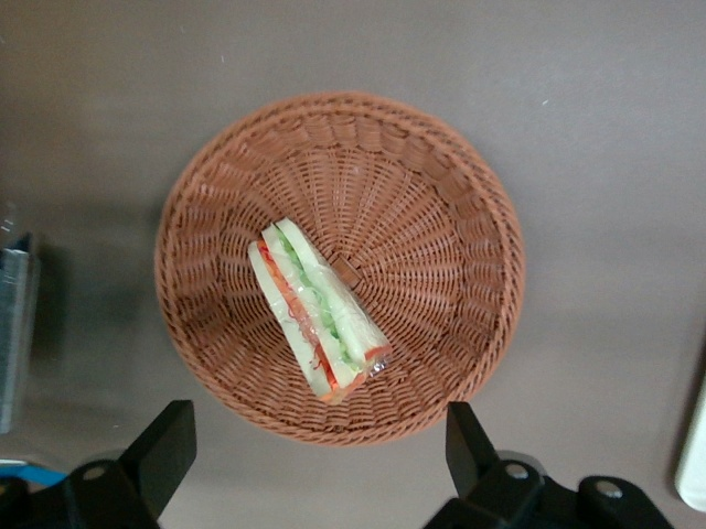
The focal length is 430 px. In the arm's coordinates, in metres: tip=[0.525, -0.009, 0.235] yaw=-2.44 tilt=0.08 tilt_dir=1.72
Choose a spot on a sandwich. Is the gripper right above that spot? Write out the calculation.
Sandwich: pixel (321, 312)
Where the gripper would land: (351, 272)
Error right in the image ≈ -0.017 m
Error up in the image ≈ -0.011 m
Image right, in the arm's axes = (cos(yaw), sin(yaw)) = (cos(-2.44), sin(-2.44)) = (-0.764, -0.645)
Image up, in the arm's axes = (-sin(yaw), cos(yaw)) = (0.645, -0.764)
Move = error right · image right + error up · image up = -0.017 · (-0.764, -0.645) + (-0.011) · (0.645, -0.764) = (0.006, 0.019) m
Target = tip + move = (0.525, -0.009) + (0.006, 0.019) = (0.531, 0.010) m
Distance to move = √(0.006² + 0.019²) = 0.01992 m
Lined up (within 0.02 m)? 0.01992 < 0.02, so yes
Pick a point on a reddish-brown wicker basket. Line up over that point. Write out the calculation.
Reddish-brown wicker basket: pixel (462, 208)
Where the gripper would land: (351, 272)
Error right in the image ≈ 0.092 m
Error up in the image ≈ 0.056 m
Image right, in the arm's axes = (cos(yaw), sin(yaw)) = (cos(-2.44), sin(-2.44)) = (-0.764, -0.645)
Image up, in the arm's axes = (-sin(yaw), cos(yaw)) = (0.645, -0.764)
Move = error right · image right + error up · image up = 0.092 · (-0.764, -0.645) + 0.056 · (0.645, -0.764) = (-0.034, -0.102) m
Target = tip + move = (0.525, -0.009) + (-0.034, -0.102) = (0.491, -0.111) m
Distance to move = √((-0.034)² + (-0.102)²) = 0.108 m
Lined up before moving (within 0.02 m)? 0.108 ≥ 0.02, so no
